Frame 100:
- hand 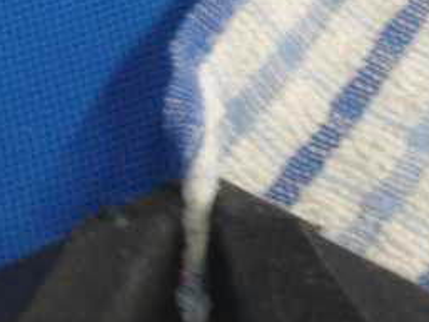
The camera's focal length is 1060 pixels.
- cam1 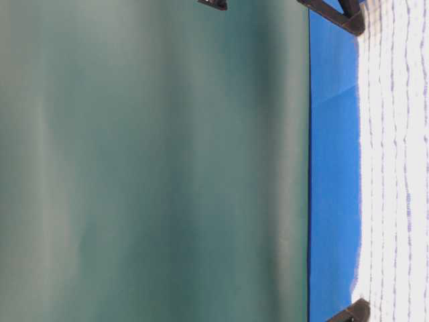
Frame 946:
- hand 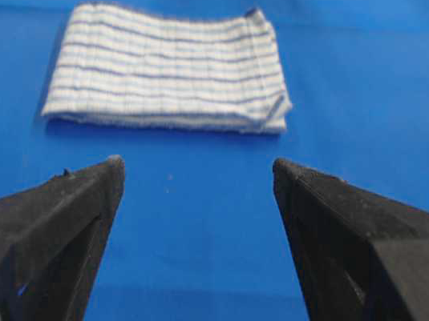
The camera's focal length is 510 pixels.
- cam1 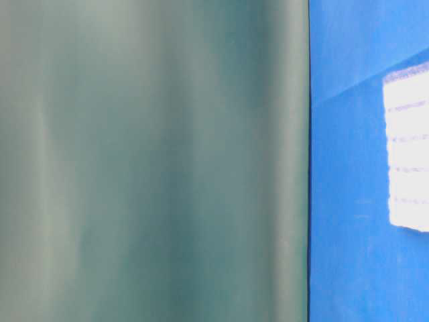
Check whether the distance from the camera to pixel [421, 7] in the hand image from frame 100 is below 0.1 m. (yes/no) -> no
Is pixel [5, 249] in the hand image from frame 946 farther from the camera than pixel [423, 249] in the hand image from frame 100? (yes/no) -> no
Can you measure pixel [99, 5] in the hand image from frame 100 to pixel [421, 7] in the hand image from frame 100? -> 0.054 m
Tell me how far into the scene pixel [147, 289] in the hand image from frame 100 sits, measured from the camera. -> 0.122 m
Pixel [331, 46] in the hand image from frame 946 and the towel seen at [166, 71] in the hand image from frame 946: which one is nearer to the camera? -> the towel seen at [166, 71] in the hand image from frame 946
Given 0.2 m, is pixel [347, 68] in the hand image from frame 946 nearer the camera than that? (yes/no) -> no
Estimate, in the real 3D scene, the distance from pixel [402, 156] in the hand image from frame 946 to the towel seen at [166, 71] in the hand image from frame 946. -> 0.200 m
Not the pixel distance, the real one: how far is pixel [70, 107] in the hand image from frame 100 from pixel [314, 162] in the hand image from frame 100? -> 0.040 m
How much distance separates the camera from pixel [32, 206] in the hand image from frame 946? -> 0.110 m
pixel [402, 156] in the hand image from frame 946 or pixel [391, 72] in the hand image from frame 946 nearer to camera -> pixel [402, 156] in the hand image from frame 946
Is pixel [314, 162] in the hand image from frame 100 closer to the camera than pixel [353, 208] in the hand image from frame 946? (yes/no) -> no
